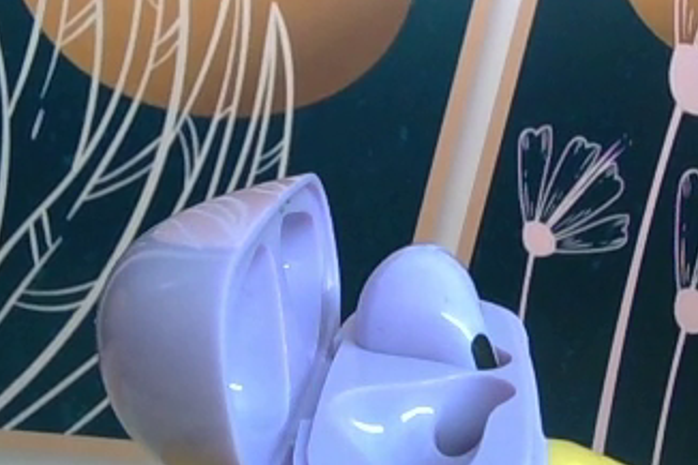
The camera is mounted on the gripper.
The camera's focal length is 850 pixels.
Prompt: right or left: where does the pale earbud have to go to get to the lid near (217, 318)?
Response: left

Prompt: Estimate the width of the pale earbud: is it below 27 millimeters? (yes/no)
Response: yes

